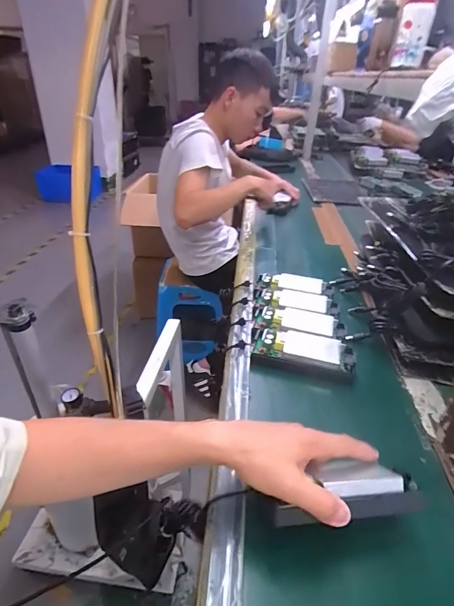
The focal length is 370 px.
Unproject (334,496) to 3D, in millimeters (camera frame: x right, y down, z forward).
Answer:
(103, 185, 354)

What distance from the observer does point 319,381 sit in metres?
0.604

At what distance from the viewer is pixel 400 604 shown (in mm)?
358

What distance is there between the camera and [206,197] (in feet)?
3.738

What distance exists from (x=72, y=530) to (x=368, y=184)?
70.13 inches

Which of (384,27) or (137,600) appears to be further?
(384,27)

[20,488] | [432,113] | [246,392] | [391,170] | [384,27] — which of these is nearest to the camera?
[20,488]

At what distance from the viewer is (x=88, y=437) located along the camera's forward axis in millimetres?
392

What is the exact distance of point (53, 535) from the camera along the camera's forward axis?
1044 mm

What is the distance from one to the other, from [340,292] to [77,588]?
1.053m

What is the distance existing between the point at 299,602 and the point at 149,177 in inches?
81.11

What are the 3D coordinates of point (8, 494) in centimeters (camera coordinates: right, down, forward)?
(-21.9, 19.1, 37.0)

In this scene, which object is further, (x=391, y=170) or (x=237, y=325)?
(x=391, y=170)

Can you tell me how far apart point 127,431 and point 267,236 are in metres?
0.967

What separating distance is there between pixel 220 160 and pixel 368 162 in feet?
4.100

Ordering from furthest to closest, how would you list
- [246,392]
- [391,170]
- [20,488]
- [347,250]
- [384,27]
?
[391,170]
[347,250]
[384,27]
[246,392]
[20,488]

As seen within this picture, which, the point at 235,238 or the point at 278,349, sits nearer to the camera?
the point at 278,349

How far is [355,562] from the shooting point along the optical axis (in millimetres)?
385

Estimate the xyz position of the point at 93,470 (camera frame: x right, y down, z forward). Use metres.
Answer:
(-0.140, 0.175, 0.388)

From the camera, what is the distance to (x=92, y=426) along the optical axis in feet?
1.335

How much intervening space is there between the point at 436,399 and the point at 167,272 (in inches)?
51.08

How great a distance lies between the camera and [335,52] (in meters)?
1.832

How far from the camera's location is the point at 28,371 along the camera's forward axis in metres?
0.776
